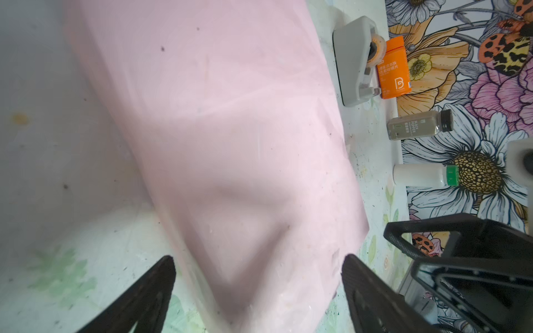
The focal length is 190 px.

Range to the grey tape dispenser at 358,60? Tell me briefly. About 11.4 inches from the camera.
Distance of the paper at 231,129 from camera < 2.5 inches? No
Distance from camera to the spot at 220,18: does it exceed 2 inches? Yes
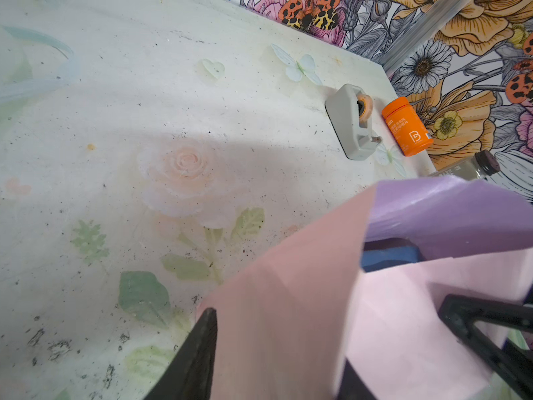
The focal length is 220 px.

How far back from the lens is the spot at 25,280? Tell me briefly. Estimated at 6.1 inches.
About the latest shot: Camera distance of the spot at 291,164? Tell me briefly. Approximately 12.6 inches.
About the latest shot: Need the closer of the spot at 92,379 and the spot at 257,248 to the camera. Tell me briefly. The spot at 92,379 is nearer.
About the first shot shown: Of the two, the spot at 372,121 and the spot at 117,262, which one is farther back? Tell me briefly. I think the spot at 372,121.
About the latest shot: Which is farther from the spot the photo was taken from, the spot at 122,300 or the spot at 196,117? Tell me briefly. the spot at 196,117
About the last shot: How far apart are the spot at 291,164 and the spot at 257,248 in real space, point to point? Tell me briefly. About 5.1 inches, straight-line.
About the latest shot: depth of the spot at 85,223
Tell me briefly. About 7.1 inches.
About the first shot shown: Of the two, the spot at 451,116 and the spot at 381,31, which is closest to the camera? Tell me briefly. the spot at 451,116
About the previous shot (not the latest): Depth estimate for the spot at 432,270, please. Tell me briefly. 5.2 inches or so.
